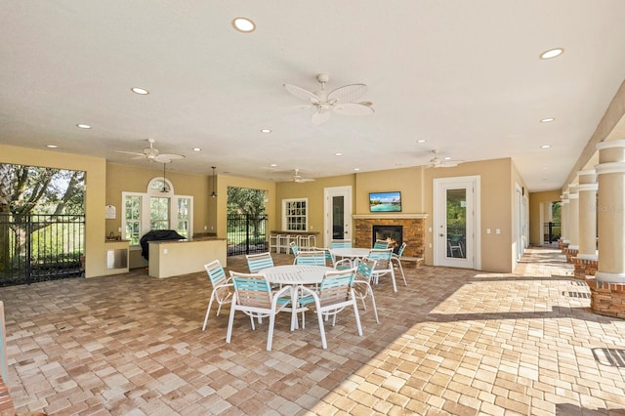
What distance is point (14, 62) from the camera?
2.74m

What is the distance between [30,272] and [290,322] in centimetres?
627

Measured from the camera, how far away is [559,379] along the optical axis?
2666mm

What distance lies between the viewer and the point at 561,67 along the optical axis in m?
2.88

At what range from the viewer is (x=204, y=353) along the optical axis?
124 inches

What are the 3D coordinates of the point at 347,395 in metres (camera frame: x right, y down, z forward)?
(0.28, 1.48, 2.44)

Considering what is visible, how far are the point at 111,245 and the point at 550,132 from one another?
940 centimetres

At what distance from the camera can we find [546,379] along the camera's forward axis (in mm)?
2666

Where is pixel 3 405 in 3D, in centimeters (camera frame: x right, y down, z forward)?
(-115, 74, 114)

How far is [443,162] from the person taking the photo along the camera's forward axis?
651cm

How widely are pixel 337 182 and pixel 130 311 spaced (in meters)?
7.36

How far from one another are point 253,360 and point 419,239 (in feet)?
21.7

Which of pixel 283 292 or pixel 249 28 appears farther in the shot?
pixel 283 292

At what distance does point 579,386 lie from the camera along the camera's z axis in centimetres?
256

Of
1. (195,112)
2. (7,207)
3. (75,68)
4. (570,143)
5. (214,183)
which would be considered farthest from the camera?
(214,183)

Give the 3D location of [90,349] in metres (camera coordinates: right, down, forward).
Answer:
(-2.39, 1.52, 3.30)

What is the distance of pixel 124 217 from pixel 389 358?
803 cm

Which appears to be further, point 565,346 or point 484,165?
point 484,165

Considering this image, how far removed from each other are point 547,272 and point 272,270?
7000mm

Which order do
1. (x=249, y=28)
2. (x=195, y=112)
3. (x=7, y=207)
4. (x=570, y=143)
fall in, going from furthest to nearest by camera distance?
(x=7, y=207)
(x=570, y=143)
(x=195, y=112)
(x=249, y=28)

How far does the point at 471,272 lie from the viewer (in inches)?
291

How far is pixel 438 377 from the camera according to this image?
270cm

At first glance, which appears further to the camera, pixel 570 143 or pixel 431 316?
pixel 570 143
